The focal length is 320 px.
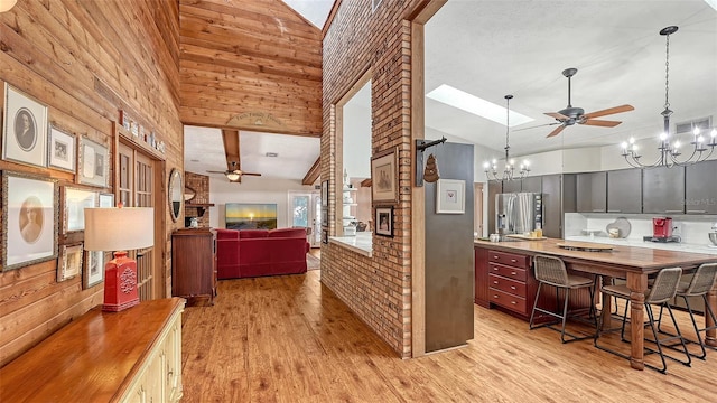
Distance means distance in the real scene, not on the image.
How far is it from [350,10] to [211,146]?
14.3 feet

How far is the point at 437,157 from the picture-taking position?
2969 mm

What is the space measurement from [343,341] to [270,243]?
3.49 meters

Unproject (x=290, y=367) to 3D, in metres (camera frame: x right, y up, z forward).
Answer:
(-0.56, -1.38, 2.64)

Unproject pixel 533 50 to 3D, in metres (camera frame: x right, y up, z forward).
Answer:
(2.22, 1.91, 4.05)

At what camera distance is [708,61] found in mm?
3695

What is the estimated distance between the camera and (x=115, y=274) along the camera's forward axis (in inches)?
69.2

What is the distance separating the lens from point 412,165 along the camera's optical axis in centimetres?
283

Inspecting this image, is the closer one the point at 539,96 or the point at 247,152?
the point at 539,96

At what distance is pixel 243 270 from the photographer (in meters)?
6.06

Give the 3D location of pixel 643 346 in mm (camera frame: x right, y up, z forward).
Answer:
(2573, -1309, 2881)

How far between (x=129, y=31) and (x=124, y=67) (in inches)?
13.4

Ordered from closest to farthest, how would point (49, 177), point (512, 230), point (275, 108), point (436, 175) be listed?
point (49, 177)
point (436, 175)
point (275, 108)
point (512, 230)

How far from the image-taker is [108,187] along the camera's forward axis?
7.50ft

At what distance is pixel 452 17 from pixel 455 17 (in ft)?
0.13

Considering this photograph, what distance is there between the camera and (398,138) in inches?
114

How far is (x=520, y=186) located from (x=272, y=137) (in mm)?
5563

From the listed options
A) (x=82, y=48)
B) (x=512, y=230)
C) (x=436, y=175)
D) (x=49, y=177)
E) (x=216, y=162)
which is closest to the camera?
(x=49, y=177)

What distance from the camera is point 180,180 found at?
5043 mm

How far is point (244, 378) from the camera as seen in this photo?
2475mm

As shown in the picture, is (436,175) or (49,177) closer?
(49,177)

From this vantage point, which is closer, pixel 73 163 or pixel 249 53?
pixel 73 163

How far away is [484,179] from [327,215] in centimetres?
479
